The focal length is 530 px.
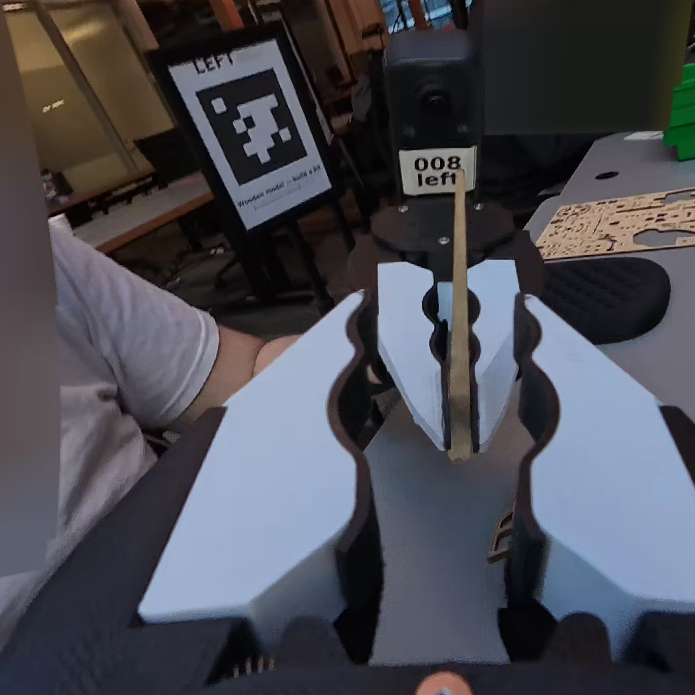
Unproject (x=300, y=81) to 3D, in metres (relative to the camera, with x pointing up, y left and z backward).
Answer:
(0.478, 0.076, -0.976)

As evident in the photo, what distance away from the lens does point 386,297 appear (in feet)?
0.739

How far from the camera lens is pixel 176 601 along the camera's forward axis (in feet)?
0.228

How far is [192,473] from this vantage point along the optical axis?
8.7 cm

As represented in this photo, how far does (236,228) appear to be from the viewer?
37.57 inches

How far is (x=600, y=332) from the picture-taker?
38.2 centimetres

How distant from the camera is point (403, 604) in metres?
0.274

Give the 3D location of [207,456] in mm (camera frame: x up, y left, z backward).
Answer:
(-17, 21, -89)

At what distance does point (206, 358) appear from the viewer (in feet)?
1.689

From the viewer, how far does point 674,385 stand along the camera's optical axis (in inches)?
12.43

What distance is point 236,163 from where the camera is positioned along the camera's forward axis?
93.6 cm

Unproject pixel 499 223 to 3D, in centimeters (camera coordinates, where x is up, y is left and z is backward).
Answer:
(6.3, -7.7, -25.6)
